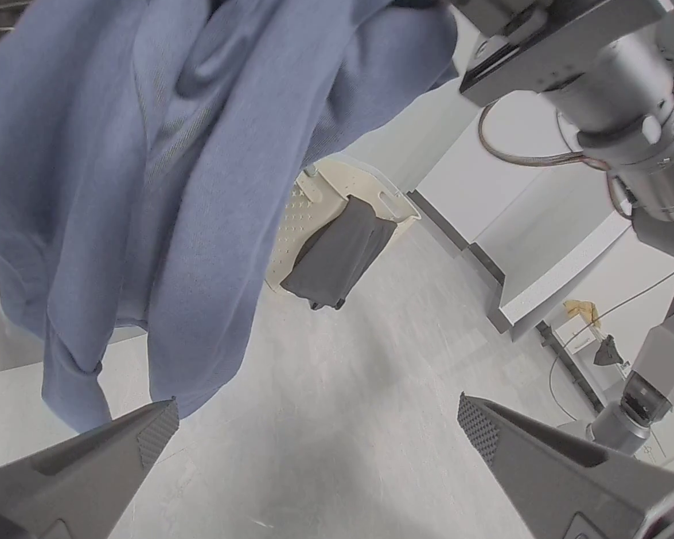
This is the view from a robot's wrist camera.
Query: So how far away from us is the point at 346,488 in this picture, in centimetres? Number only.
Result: 54.8
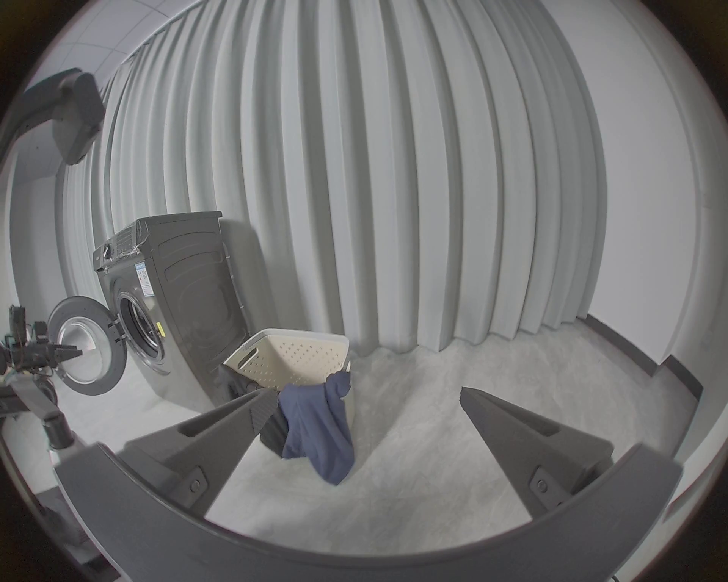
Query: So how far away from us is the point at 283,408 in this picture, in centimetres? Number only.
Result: 41.2
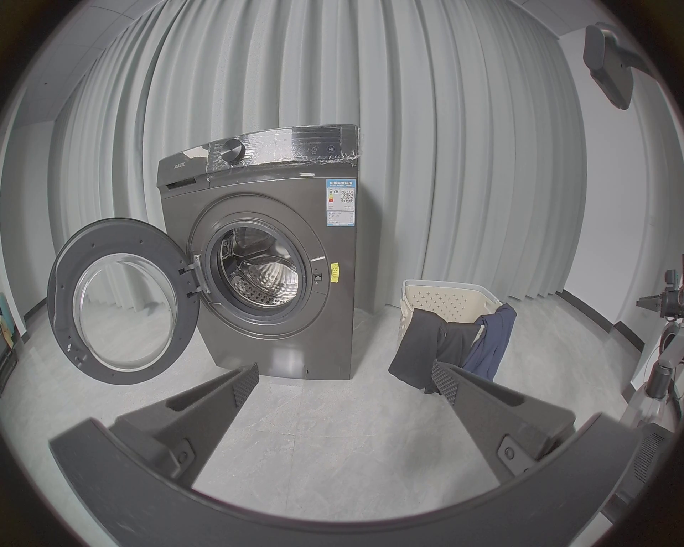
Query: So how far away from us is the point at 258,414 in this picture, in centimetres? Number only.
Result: 52.7
